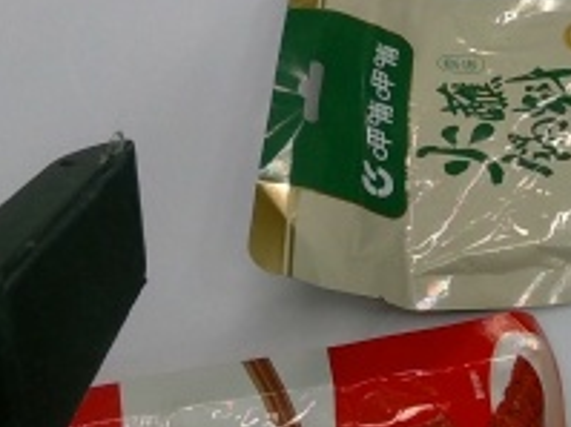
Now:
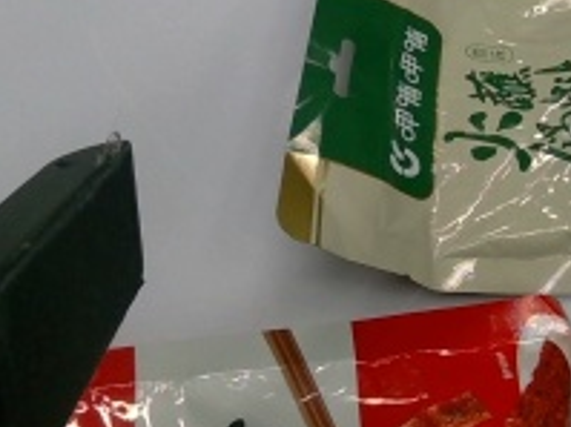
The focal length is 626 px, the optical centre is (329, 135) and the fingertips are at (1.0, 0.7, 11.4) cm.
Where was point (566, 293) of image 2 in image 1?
[540, 306]
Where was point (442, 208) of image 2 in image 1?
[416, 226]
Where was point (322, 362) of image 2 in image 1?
[301, 389]
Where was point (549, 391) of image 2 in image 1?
[520, 409]
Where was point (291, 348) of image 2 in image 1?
[270, 376]
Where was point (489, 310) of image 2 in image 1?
[461, 330]
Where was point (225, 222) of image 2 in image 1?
[203, 252]
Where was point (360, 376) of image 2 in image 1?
[337, 402]
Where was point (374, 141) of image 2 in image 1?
[345, 164]
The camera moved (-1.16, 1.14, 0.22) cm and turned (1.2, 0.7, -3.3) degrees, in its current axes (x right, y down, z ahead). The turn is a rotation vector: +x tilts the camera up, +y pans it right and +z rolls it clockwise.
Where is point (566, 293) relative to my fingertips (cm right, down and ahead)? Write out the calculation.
In image 1: (540, 306)
Lens distortion: small
Without the rotation = (540, 306) rotated by (-1.2, -0.7, 3.3) degrees = (522, 331)
Disparity in x = 522 - 566 = -44 px
Pixels from centre = 522 - 329 = 193 px
Depth = (focal length * move right - pixels from centre * move ahead) / disparity = (626 * (-1.16) - 193 * 0.22) / (-44) = (-726.16 - 42.46) / (-44) = -768.62 / (-44) = 17.5 cm
Right of the camera = (x - centre x) * depth / focal length = (566 - 329) * 17.5 / 626 = 6.6 cm
Down from the camera = (y - centre y) * depth / focal length = (293 - 135) * 17.5 / 626 = 4.4 cm
Offset = (right, down, depth) - fingertips = (6.6, 4.4, 17.5) - (1.0, 0.7, 11.4) = (5.6, 3.7, 6.1) cm
Would closing now pinch that exact spot? no
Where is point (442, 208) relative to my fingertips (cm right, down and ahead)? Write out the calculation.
In image 1: (416, 226)
Lens distortion: small
Without the rotation = (416, 226) rotated by (-1.2, -0.7, 3.3) degrees = (403, 244)
Disparity in x = 403 - 442 = -39 px
Pixels from centre = 403 - 329 = 74 px
Depth = (focal length * move right - pixels from centre * move ahead) / disparity = (626 * (-1.16) - 74 * 0.22) / (-39) = (-726.16 - 16.28) / (-39) = -742.44 / (-39) = 19.0 cm
Right of the camera = (x - centre x) * depth / focal length = (442 - 329) * 19.0 / 626 = 3.4 cm
Down from the camera = (y - centre y) * depth / focal length = (208 - 135) * 19.0 / 626 = 2.2 cm
Offset = (right, down, depth) - fingertips = (3.4, 2.2, 19.0) - (1.0, 0.7, 11.4) = (2.4, 1.5, 7.6) cm
Would closing now pinch that exact spot? no
